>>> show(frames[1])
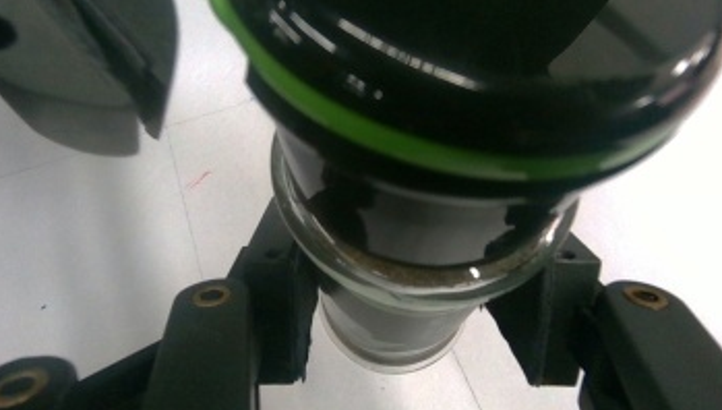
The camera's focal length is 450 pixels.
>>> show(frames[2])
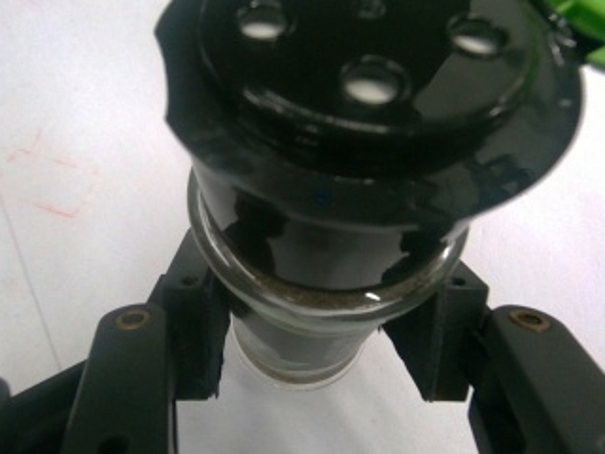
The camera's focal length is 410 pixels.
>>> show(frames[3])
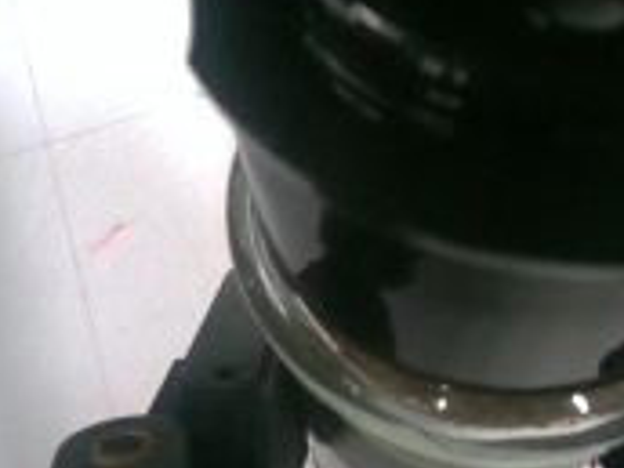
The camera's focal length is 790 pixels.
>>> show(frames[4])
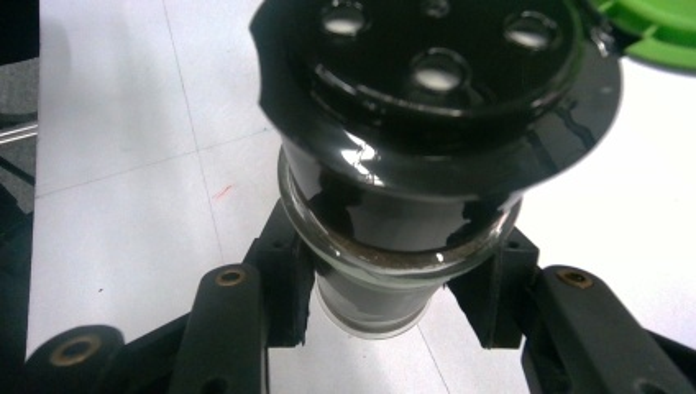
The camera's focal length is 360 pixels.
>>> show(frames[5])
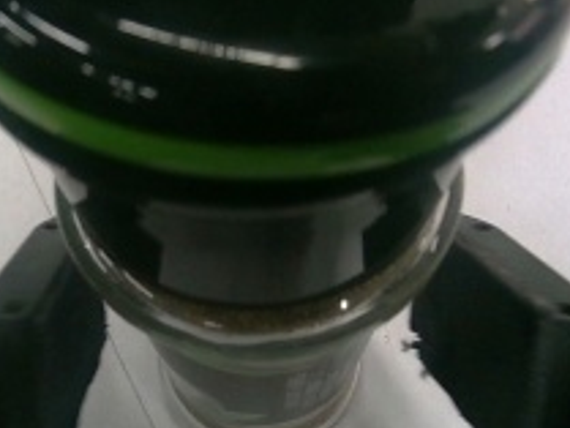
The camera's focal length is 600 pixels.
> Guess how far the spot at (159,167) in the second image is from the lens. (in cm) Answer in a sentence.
It's roughly 17.6 centimetres from the lens.
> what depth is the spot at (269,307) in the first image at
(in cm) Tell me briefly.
7.8 centimetres or so.
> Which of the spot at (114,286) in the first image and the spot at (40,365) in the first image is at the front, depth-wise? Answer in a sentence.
The spot at (40,365) in the first image is nearer.
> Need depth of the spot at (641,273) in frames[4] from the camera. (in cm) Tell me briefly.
Roughly 20.8 centimetres from the viewpoint.
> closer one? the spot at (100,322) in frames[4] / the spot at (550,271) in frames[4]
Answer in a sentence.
The spot at (550,271) in frames[4] is closer to the camera.
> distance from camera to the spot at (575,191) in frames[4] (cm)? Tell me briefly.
23.6 centimetres, roughly.
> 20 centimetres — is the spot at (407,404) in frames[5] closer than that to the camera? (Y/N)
Y
